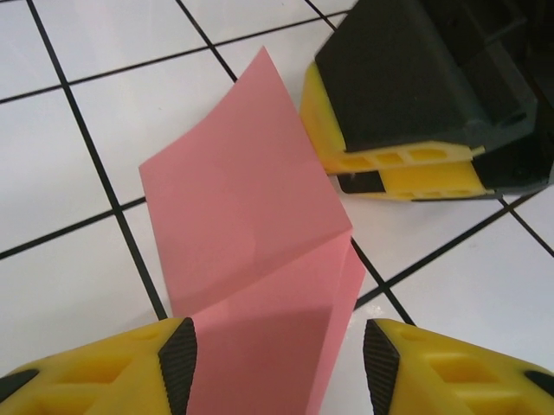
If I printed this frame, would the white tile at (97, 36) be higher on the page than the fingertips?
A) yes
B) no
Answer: A
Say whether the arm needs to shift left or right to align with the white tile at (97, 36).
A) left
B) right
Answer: A
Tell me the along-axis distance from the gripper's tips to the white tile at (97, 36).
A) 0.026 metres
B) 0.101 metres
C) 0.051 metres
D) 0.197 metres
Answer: D
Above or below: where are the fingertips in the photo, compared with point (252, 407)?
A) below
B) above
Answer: B
